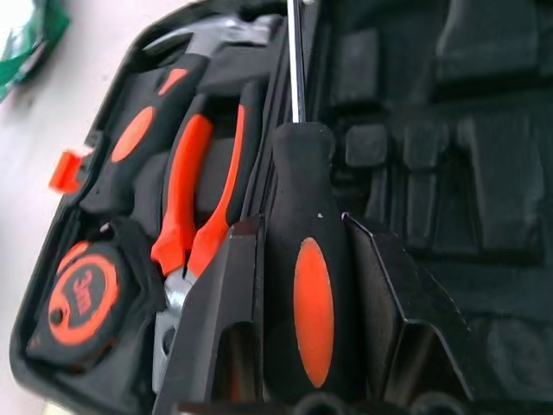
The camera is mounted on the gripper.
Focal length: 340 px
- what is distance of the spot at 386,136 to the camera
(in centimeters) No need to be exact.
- 14 centimetres
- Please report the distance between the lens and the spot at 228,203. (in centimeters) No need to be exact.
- 16 centimetres
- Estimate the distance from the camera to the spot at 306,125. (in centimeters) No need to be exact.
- 10 centimetres
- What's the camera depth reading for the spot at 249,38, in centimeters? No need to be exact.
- 21 centimetres
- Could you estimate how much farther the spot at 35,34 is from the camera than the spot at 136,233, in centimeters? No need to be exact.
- 20 centimetres
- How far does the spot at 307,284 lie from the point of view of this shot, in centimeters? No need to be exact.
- 7 centimetres
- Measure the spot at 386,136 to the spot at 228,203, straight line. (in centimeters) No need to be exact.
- 7 centimetres
